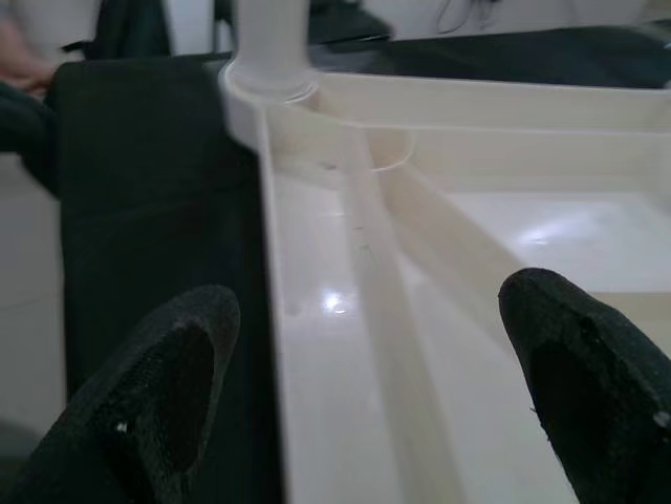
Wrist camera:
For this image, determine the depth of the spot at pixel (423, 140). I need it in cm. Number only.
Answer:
26
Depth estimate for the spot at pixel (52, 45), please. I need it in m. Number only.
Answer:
0.90
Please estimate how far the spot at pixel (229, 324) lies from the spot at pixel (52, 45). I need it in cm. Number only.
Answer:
110
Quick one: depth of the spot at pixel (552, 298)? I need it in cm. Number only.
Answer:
8
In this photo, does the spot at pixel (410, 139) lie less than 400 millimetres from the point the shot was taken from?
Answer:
yes
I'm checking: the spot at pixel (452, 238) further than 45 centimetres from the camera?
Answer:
no
